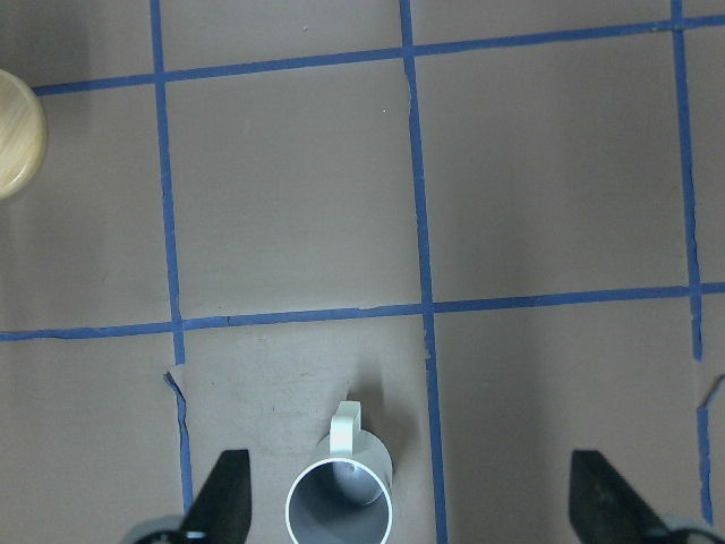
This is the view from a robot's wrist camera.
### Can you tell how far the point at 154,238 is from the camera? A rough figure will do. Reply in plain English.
Estimated at 51 cm.

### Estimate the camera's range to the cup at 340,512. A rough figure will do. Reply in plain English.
The camera is 47 cm from the cup at 340,512.

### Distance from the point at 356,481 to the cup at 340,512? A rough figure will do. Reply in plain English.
About 3 cm.

